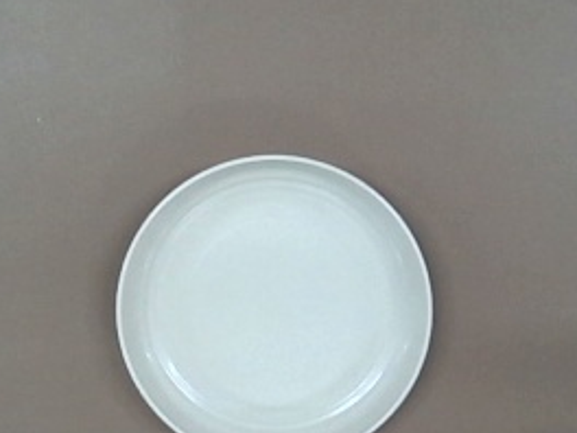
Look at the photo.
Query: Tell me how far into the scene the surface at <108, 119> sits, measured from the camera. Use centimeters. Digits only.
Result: 54.4
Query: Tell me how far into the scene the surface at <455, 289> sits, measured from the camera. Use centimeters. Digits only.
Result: 55.2
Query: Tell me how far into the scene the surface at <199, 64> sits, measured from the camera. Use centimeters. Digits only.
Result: 54.1
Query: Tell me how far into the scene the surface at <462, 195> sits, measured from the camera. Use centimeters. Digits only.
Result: 54.7
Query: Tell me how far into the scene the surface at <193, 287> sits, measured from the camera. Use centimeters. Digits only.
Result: 54.6
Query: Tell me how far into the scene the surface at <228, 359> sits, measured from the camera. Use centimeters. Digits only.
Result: 55.0
